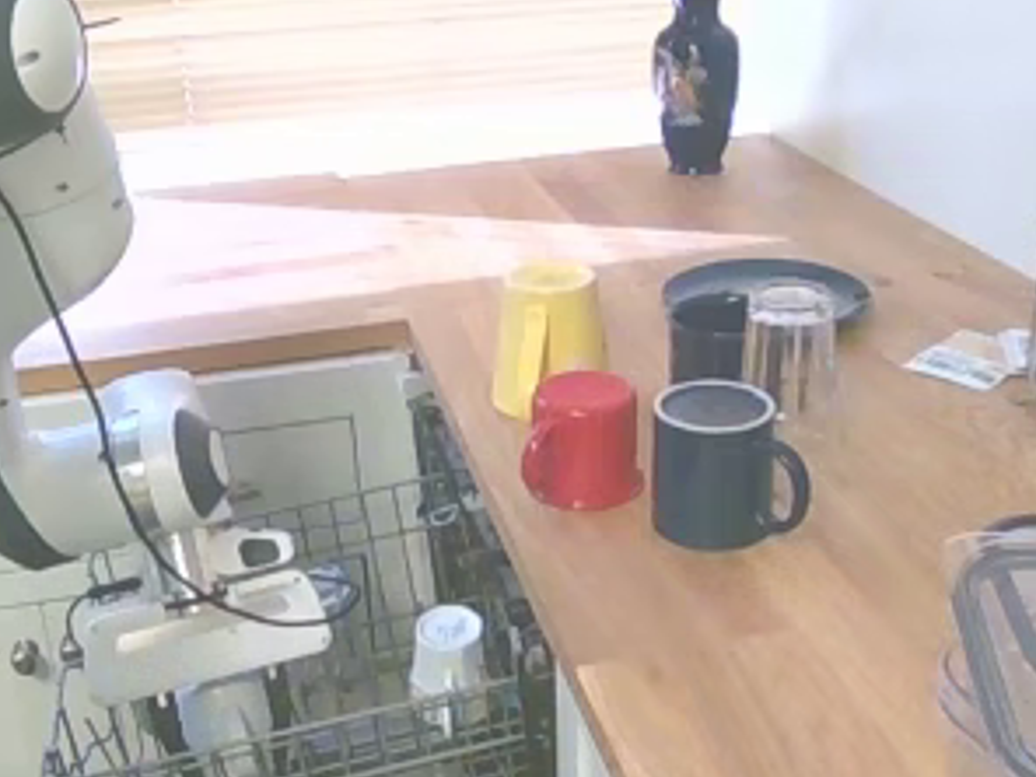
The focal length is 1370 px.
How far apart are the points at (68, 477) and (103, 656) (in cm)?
18.8
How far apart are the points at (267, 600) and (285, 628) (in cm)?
2.7
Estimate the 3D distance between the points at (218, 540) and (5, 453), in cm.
19.8
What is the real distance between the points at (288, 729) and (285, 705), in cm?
2.0
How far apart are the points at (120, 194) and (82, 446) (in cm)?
21.7
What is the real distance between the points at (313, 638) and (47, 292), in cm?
38.9
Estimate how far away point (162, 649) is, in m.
1.109
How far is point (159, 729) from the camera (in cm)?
111.3
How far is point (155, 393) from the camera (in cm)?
106.9
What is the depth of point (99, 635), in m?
1.103
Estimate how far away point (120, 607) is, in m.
1.107
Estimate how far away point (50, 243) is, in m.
0.860
